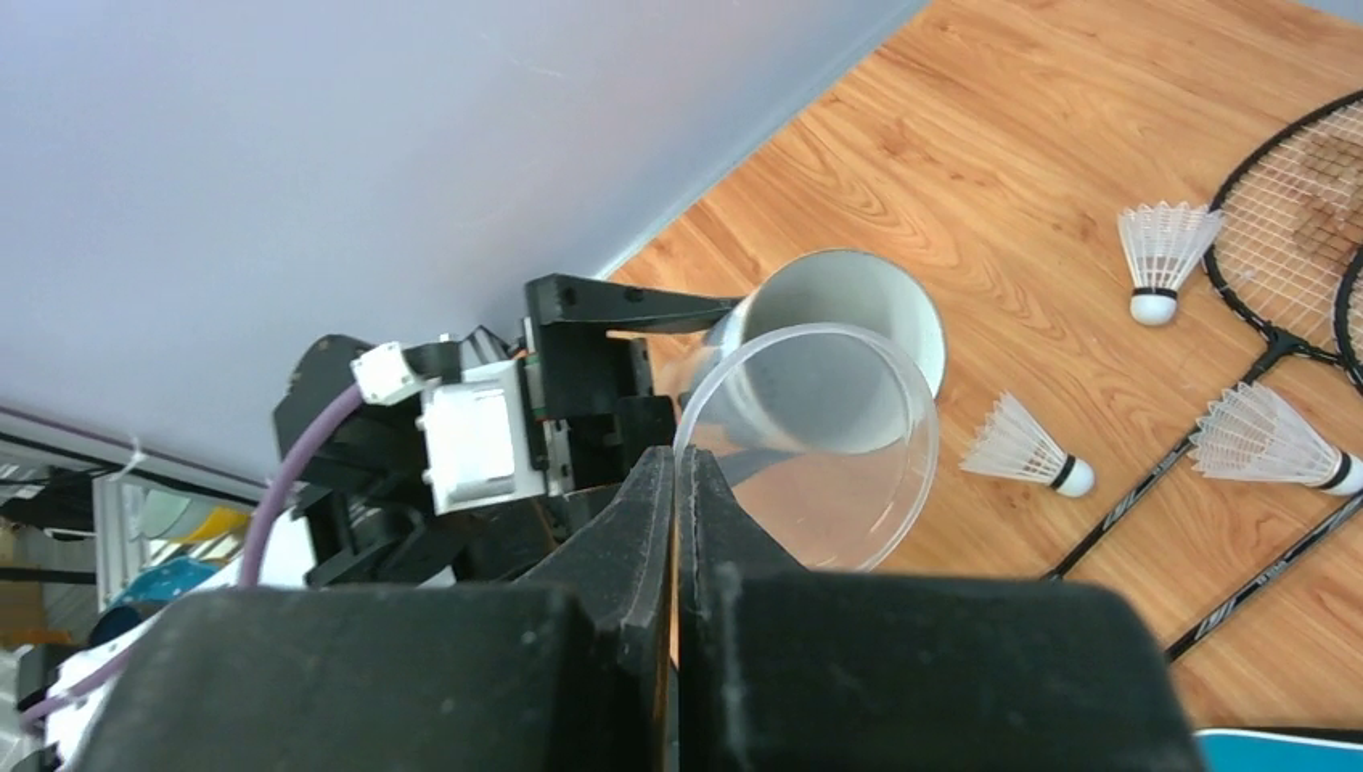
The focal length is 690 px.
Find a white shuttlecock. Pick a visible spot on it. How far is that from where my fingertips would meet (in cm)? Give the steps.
Where the fingertips would meet: at (647, 465), depth: about 14.9 cm
White shuttlecock: at (1015, 451), depth: about 45.7 cm
Ahead = object depth - fingertip depth = 45.7 - 14.9 = 30.8 cm
Right of the fingertips: about 23.3 cm
Down from the fingertips: about 2.8 cm
Straight-line distance = sqrt(ahead^2 + right^2 + down^2) = sqrt(30.8^2 + 23.3^2 + 2.8^2) = 38.7 cm
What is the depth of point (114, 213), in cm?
49.9
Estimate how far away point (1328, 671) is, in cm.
38.4
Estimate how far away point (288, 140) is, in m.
0.526
